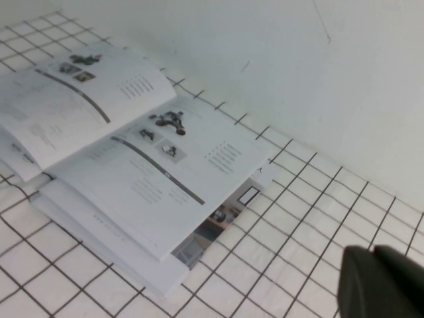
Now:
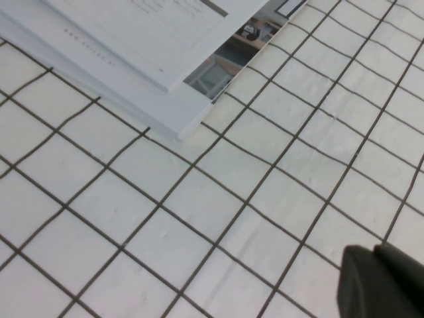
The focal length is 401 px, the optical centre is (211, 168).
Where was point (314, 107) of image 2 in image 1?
[260, 273]
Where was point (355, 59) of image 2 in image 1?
[291, 237]
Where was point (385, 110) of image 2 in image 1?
[310, 277]
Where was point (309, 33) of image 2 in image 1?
[260, 216]
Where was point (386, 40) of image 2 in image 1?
[315, 222]
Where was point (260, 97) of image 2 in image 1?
[223, 265]
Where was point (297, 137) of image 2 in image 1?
[247, 297]
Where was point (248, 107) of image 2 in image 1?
[214, 272]
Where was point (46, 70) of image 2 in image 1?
[78, 243]
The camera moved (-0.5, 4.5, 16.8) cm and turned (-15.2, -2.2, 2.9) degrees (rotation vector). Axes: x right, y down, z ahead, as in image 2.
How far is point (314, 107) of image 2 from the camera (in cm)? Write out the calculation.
Match in image 1: (260, 273)
Lens distortion: small
Without the rotation = (260, 273) rotated by (15.2, 2.2, -2.9) degrees = (276, 162)
Shift in y = 162 - 107 = 55 px
Pixels from centre = 162 - 168 = -6 px
Depth = (focal length * move down - pixels from centre * move ahead) / shift = (401 * 4.5 - (-6) * 16.8) / 55 = (1804.5 - (-100.8)) / 55 = 1905.3 / 55 = 34.6 cm
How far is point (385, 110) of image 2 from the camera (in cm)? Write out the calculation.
Match in image 1: (310, 277)
Lens distortion: small
Without the rotation = (310, 277) rotated by (15.2, 2.2, -2.9) degrees = (326, 163)
Shift in x = 326 - 385 = -59 px
Pixels from centre = 326 - 211 = 115 px
Depth = (focal length * move right - pixels from centre * move ahead) / shift = (401 * (-0.5) - 115 * 16.8) / (-59) = (-200.5 - 1932) / (-59) = -2132.5 / (-59) = 36.1 cm
